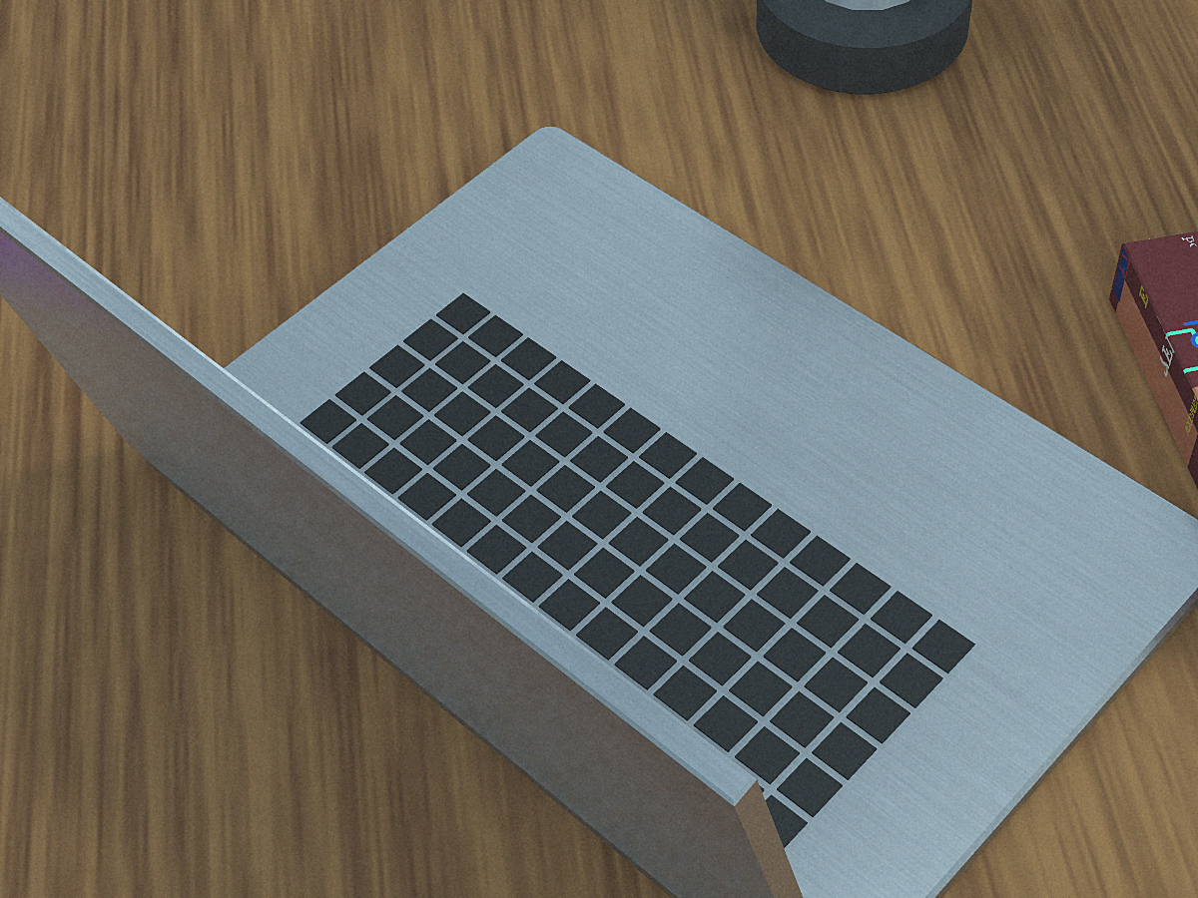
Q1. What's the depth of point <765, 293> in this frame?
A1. The camera is 81.8 centimetres from point <765, 293>.

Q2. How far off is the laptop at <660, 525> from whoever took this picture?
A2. The depth is 74.7 centimetres.

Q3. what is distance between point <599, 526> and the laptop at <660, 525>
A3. Close to 2.3 centimetres.

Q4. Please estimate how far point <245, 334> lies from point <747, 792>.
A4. Roughly 45.1 centimetres.

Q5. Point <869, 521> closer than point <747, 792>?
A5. nope

